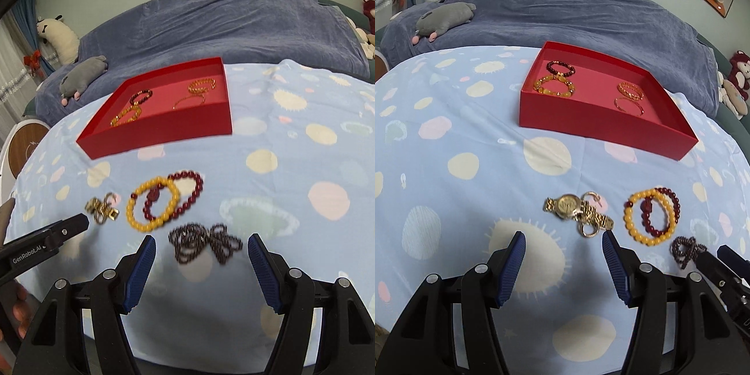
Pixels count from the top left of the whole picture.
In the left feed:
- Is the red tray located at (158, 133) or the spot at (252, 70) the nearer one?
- The red tray located at (158, 133), by the look of it.
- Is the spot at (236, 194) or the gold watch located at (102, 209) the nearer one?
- The spot at (236, 194), by the look of it.
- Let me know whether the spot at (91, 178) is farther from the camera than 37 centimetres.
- no
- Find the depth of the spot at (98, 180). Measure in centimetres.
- Somewhere near 24.5 centimetres.
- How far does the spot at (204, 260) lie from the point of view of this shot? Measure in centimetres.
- Estimated at 14.0 centimetres.
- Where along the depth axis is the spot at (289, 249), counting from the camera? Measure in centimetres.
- Approximately 12.3 centimetres.
